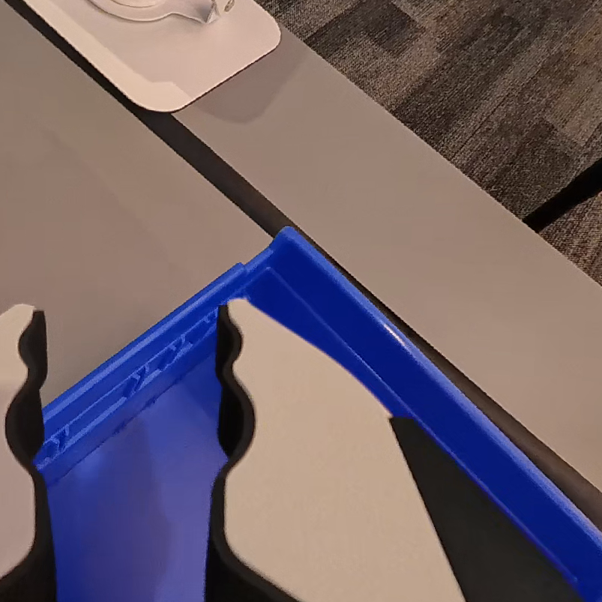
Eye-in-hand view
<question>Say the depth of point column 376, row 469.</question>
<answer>4 in.</answer>
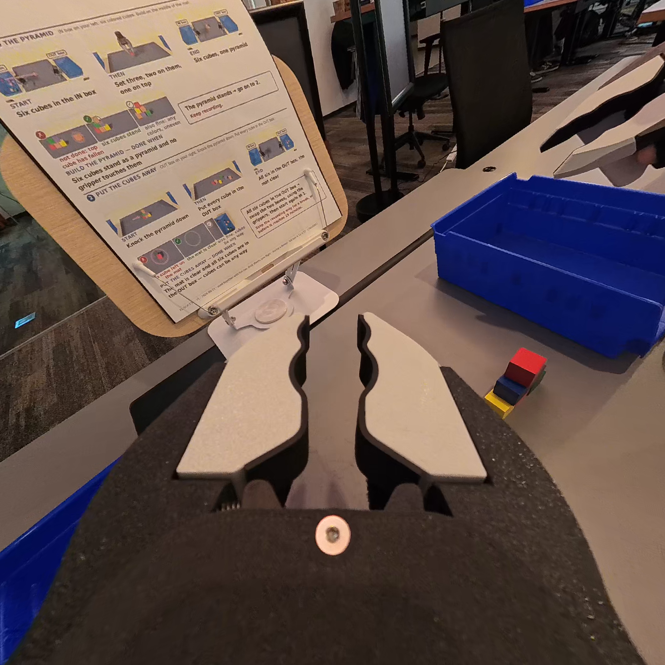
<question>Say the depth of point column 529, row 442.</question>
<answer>12 in.</answer>
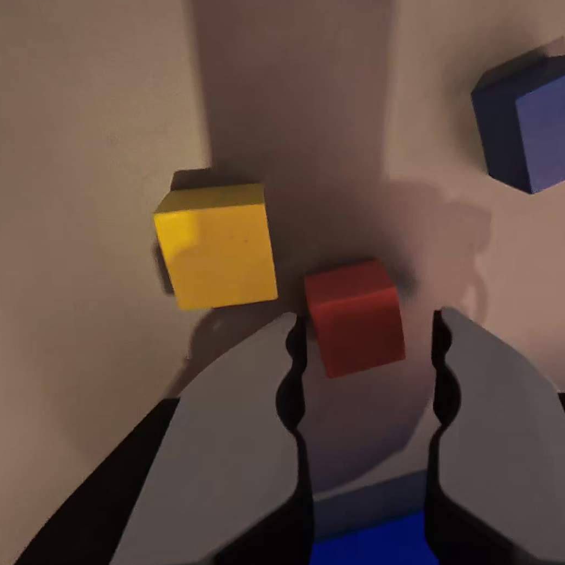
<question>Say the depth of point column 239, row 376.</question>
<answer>4 in.</answer>
